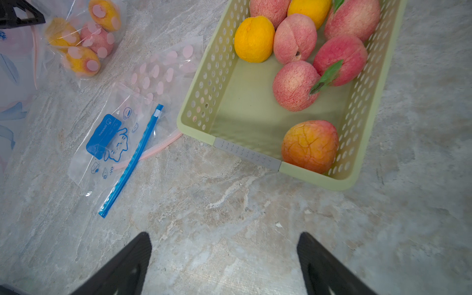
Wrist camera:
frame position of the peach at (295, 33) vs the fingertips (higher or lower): higher
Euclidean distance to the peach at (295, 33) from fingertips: 0.269m
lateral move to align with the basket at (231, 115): 0.009m right
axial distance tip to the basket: 0.229m
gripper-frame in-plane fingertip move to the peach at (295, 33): 0.099m right, 0.119m up
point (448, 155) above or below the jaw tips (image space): above
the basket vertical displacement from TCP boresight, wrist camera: 0.003m up
